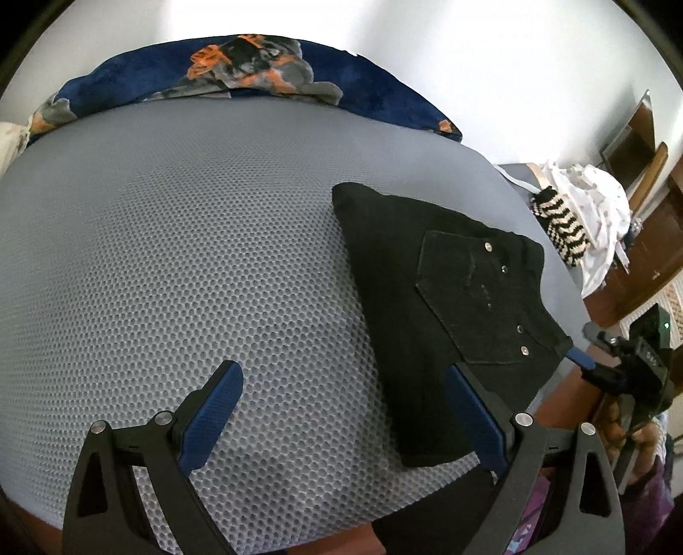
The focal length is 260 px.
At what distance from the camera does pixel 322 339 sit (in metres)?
0.184

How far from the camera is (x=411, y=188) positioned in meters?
0.338

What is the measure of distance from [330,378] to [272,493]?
0.289 ft

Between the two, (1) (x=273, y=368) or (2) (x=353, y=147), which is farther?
(2) (x=353, y=147)

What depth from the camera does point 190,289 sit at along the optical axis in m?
0.168

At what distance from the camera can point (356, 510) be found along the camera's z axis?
121mm

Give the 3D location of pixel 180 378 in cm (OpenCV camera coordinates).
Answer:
(-10.2, 5.7, 13.5)

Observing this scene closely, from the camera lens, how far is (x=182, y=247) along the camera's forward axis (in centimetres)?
18.2

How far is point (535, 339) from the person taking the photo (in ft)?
0.682

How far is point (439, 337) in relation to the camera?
0.504 feet

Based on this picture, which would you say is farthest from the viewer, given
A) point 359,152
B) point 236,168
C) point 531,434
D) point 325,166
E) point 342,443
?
point 359,152

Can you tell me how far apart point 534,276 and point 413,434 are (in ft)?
0.766

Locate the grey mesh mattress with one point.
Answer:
(171, 256)

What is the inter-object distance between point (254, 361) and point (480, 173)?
0.596 m

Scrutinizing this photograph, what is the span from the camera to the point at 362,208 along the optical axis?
0.650 feet

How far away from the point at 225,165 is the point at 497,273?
30.7 cm

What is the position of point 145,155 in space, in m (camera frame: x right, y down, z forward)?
(-0.239, -0.162, 0.219)

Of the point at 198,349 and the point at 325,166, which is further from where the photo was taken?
the point at 325,166
